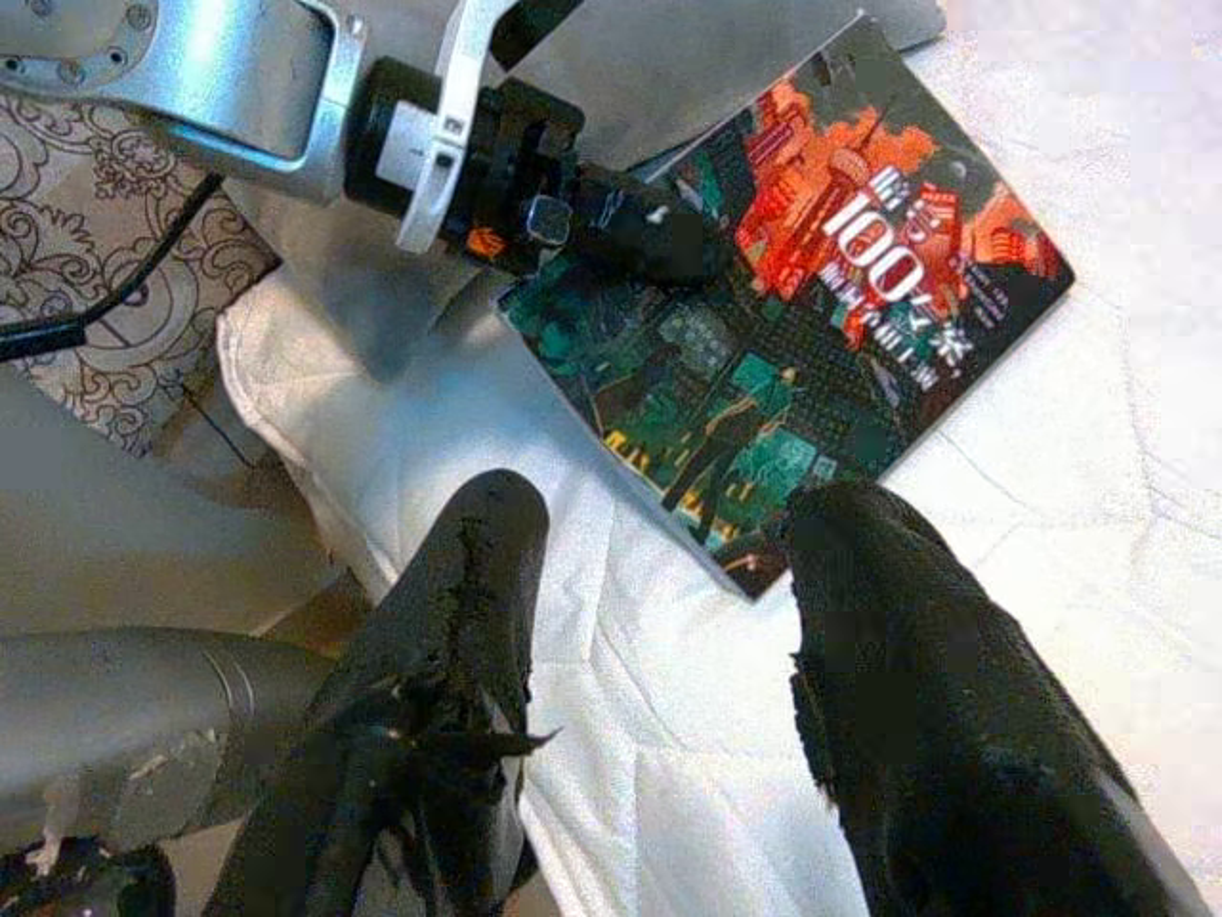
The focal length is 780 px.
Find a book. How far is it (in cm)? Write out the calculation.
Position in the image: (892, 266)
Opposite edges: (615, 458), (980, 153)
Apparent size = √((980 − 615)² + (458 − 153)²) = 476 px
Physical size ≈ 19.0 cm
Distance from the camera = focal length × physical size / apparent size = 780 × 19.0 / 476 = 31.1 cm
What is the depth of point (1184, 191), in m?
0.34
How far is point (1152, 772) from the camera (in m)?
0.21
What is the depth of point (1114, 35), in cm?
40.8
